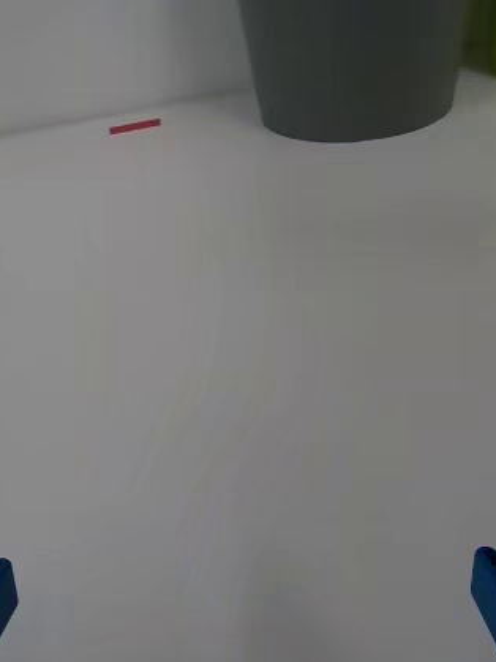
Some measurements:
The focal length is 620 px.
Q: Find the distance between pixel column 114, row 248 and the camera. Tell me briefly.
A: Somewhere near 38 cm.
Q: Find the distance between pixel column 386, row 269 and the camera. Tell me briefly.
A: Somewhere near 32 cm.
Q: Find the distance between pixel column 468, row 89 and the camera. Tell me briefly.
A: Somewhere near 54 cm.
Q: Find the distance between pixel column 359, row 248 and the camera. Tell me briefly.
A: Somewhere near 34 cm.
